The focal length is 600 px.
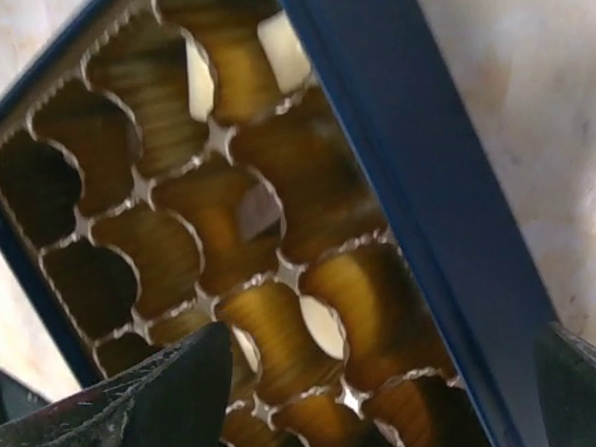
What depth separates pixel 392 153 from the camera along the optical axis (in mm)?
139

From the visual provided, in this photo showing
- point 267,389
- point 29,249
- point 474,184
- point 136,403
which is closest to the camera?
point 136,403

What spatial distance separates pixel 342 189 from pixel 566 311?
82mm

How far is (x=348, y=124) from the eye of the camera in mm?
137

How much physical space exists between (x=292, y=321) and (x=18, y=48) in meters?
0.197

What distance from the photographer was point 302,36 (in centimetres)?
13.5

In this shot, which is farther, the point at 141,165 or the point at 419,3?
the point at 141,165

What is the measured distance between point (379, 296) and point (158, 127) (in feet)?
0.310

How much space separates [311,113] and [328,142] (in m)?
0.011

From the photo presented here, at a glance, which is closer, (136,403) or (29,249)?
(136,403)

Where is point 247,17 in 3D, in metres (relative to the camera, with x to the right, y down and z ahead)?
(-0.014, -0.061, 0.185)

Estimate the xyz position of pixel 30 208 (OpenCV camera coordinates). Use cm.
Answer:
(-10.7, -0.6, 26.5)

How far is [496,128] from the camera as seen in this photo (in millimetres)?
175

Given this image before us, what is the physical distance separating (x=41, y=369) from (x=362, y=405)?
0.315 meters

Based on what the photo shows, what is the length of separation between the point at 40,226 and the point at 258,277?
0.107 metres

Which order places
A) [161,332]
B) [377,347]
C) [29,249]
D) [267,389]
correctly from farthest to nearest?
[29,249] → [161,332] → [267,389] → [377,347]

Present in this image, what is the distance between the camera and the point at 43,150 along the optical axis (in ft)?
0.842

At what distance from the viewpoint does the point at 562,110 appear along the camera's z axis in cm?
16.0

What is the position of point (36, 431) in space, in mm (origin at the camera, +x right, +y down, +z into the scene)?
(-35, 28, 86)

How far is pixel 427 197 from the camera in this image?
14.5 centimetres

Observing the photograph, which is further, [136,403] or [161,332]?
[161,332]

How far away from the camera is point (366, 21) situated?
15.0cm

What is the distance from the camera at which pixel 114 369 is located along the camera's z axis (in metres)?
0.269
